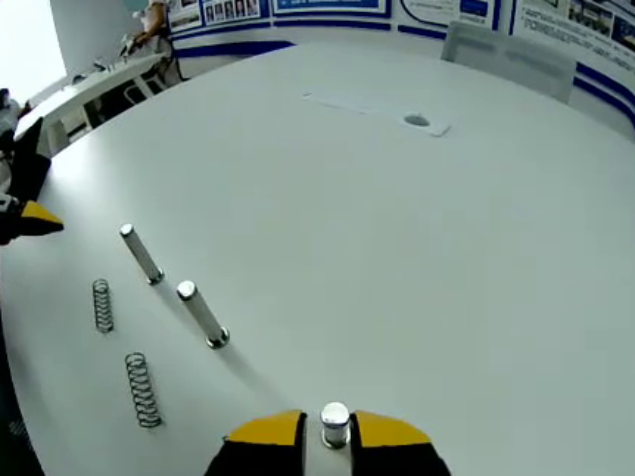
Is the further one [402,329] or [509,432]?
[402,329]

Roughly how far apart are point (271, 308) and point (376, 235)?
0.353 ft

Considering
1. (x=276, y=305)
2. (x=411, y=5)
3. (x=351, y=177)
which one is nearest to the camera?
(x=276, y=305)

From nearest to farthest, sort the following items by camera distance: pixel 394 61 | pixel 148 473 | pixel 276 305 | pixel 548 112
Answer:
pixel 148 473
pixel 276 305
pixel 548 112
pixel 394 61

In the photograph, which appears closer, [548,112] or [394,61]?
[548,112]

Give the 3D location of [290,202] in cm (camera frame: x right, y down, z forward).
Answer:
(-2.5, -3.4, 29.8)

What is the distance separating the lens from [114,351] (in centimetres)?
19.0

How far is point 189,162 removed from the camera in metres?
0.378

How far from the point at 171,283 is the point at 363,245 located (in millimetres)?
161

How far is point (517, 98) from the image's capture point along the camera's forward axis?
0.582 metres

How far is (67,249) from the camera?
0.922ft

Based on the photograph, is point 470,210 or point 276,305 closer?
point 276,305

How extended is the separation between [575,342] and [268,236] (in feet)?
0.888

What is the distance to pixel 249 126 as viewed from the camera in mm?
442

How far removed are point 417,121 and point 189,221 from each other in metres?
0.348

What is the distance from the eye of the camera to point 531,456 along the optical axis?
0.391 ft

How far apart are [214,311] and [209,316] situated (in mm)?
41

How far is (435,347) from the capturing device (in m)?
0.183

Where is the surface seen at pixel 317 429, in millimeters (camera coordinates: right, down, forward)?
(-1, 107, 152)

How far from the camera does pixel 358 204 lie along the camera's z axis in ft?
0.954

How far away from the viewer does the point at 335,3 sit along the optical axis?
192.8cm

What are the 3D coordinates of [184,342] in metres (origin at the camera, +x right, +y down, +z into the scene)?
(-0.094, 0.071, 0.196)

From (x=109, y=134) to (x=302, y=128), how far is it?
0.444 m
